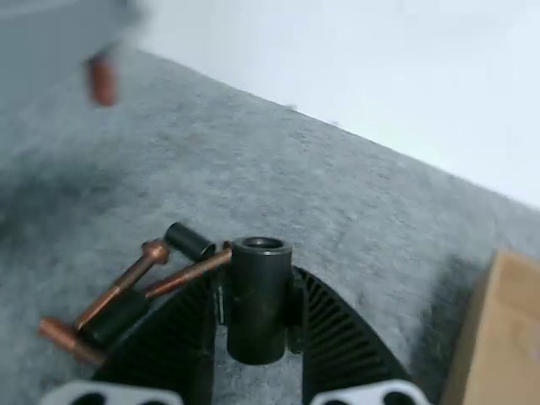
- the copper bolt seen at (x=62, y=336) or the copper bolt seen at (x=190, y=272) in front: The copper bolt seen at (x=62, y=336).
